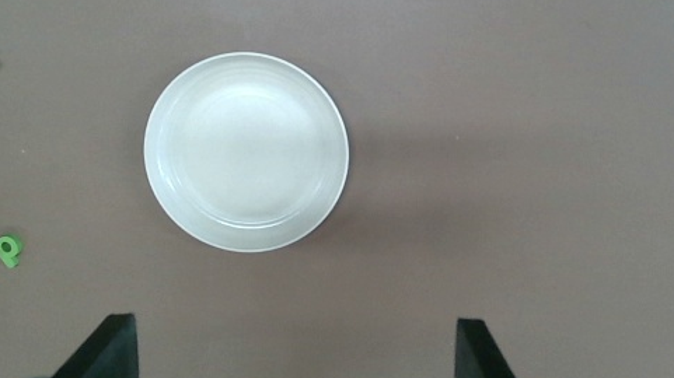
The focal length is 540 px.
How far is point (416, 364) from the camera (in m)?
0.59
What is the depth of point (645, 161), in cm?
55.2
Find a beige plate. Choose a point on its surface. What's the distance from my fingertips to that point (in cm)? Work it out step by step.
Where the fingertips would meet: at (301, 329), depth ≈ 16.4 cm
Beige plate: at (247, 151), depth ≈ 54.5 cm
Ahead = object depth - fingertip depth = 54.5 - 16.4 = 38.1 cm
Right of the fingertips ≈ -7.9 cm
Down from the fingertips ≈ -4.0 cm
Distance = √(ahead² + right² + down²) = √(38.1² + (-7.9)² + (-4.0)²) = 39.1 cm
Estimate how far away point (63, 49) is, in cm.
53.3
